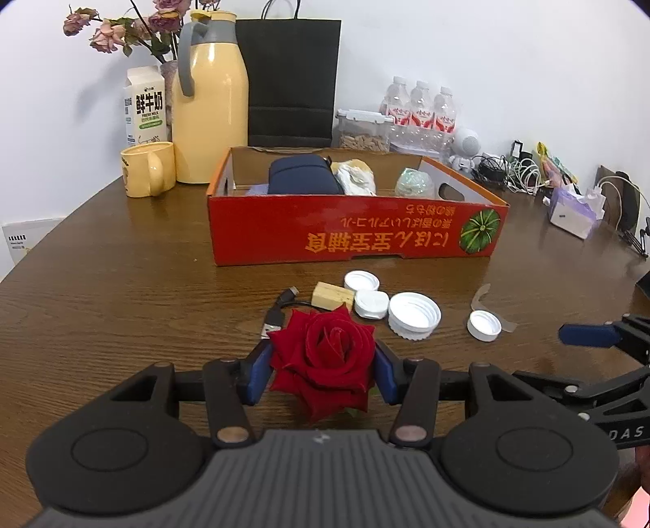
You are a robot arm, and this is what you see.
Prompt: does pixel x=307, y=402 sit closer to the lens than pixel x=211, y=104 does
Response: yes

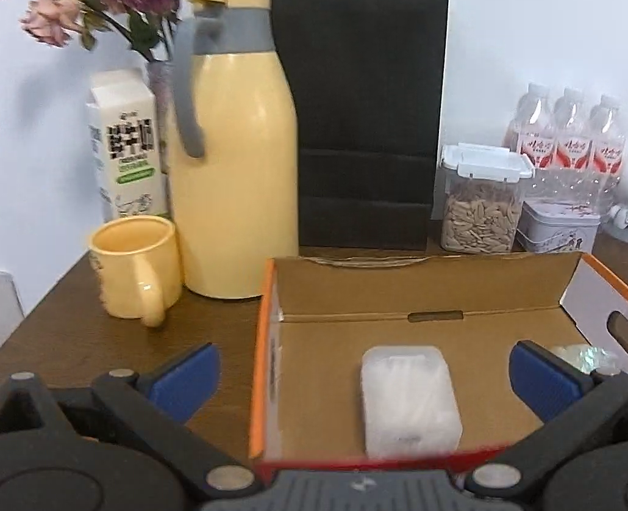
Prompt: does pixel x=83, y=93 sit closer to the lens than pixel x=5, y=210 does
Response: yes

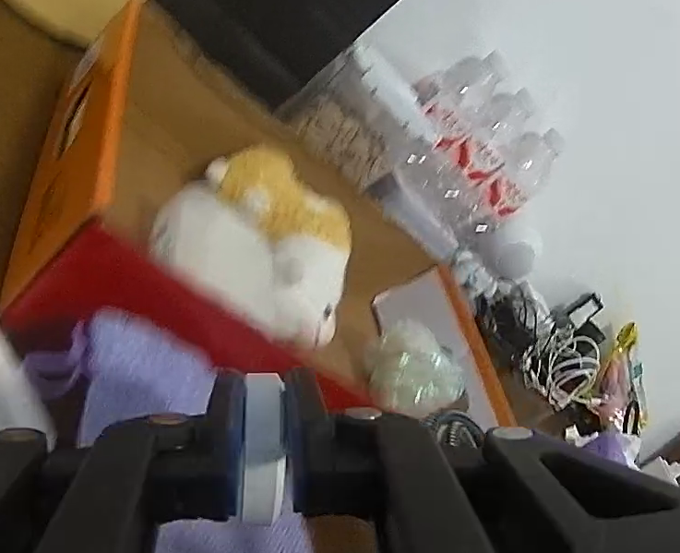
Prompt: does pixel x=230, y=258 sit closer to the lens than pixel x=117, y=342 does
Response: no

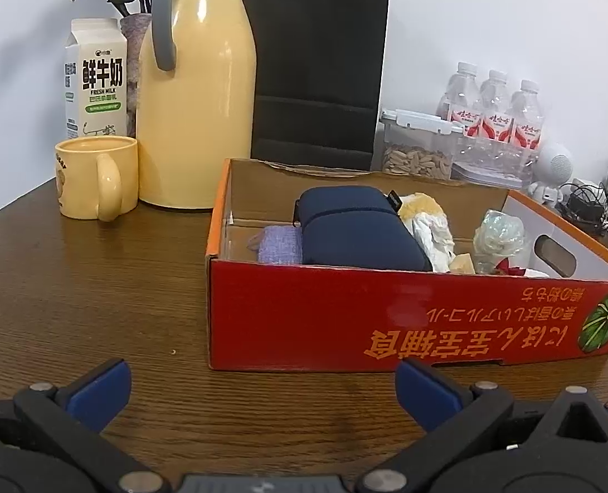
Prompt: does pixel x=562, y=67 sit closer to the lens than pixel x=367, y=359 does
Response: no

